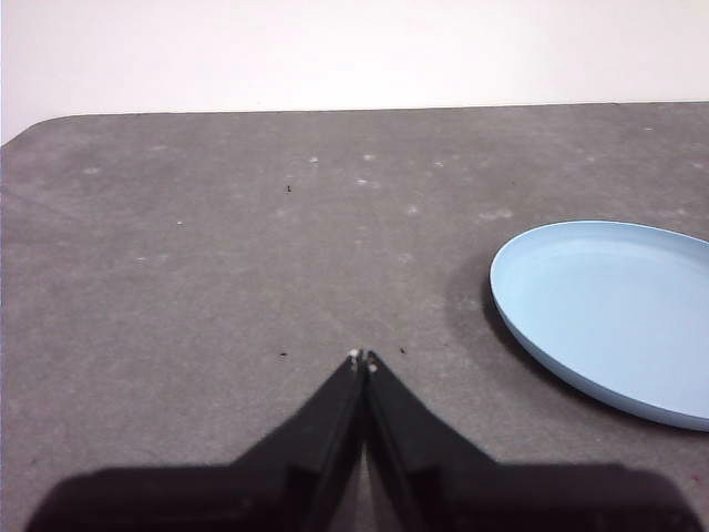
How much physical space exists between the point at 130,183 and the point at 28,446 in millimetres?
324

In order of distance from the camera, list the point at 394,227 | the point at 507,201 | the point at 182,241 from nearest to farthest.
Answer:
the point at 182,241 < the point at 394,227 < the point at 507,201

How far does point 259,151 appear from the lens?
59.7cm

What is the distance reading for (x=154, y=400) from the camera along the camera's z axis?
0.272 meters

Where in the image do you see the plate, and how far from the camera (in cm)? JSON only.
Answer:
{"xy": [615, 316], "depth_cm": 33.4}

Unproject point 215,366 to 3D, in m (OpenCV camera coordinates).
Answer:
(-0.086, 0.058, 0.295)

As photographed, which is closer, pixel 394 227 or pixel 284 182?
pixel 394 227

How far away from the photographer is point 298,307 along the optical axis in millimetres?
344

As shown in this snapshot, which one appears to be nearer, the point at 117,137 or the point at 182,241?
the point at 182,241

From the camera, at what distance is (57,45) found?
2.181 feet

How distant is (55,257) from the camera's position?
0.391 metres

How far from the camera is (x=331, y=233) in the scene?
43.4cm

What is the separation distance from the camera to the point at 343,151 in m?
0.602

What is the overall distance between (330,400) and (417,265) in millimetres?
297

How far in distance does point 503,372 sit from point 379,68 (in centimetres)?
56.2

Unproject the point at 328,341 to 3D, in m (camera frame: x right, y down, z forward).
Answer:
(-0.022, 0.047, 0.314)

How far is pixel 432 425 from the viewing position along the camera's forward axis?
3.59 inches

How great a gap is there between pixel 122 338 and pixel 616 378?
0.295 metres
